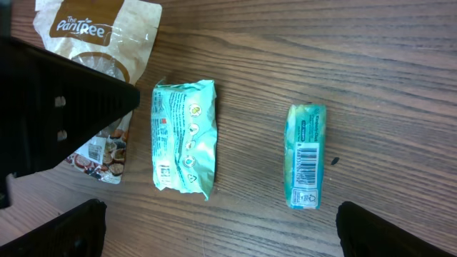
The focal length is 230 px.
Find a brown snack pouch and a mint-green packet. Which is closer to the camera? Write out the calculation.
Brown snack pouch: at (97, 31), depth ≈ 24.8 cm
Mint-green packet: at (307, 117), depth ≈ 15.9 cm
Compare the depths: 15.9 < 24.8
Answer: mint-green packet
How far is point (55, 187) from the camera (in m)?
0.36
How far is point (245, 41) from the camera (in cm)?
22.6
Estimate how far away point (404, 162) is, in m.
0.18
